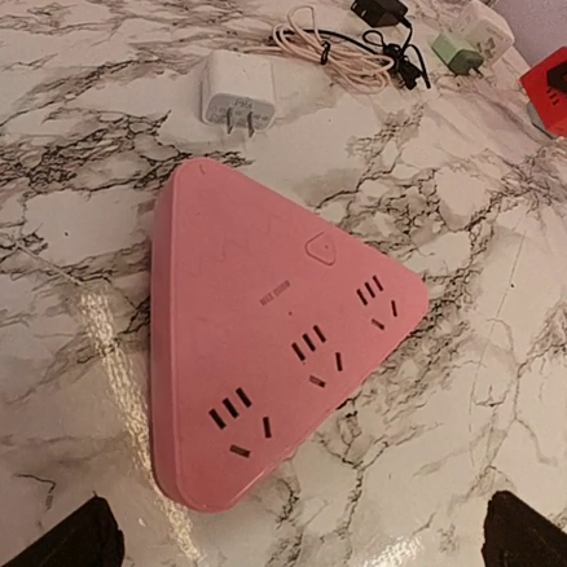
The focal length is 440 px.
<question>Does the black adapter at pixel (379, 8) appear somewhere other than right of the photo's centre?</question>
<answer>no</answer>
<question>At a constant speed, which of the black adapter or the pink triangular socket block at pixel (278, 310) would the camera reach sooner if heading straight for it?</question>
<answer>the pink triangular socket block</answer>
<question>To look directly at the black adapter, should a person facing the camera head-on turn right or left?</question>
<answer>left</answer>
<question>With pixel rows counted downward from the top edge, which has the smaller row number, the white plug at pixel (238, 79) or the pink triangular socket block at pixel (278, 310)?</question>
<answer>the white plug</answer>
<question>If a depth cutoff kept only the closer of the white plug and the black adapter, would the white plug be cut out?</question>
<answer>no</answer>
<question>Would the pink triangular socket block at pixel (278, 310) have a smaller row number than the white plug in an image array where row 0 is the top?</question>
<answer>no</answer>
